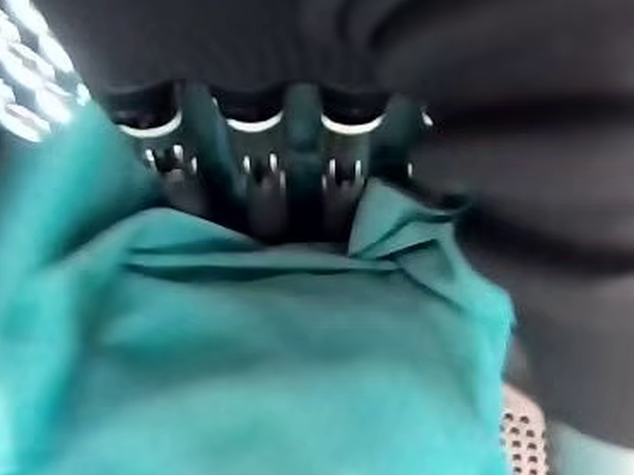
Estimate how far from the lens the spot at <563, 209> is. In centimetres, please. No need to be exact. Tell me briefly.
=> Measured from the camera, the spot at <563, 209> is 7 centimetres away.
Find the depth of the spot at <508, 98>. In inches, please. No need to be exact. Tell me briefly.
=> Seen from the camera, the spot at <508, 98> lies at a depth of 3 inches.
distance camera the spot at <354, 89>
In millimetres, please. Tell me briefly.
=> The depth of the spot at <354, 89> is 86 millimetres.
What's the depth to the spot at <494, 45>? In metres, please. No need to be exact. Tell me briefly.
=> The spot at <494, 45> lies at roughly 0.07 metres from the camera.
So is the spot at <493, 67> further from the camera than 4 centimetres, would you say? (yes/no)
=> Yes
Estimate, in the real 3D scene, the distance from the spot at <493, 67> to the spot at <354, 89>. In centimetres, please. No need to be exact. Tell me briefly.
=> The Euclidean distance from the spot at <493, 67> to the spot at <354, 89> measures 2 centimetres.
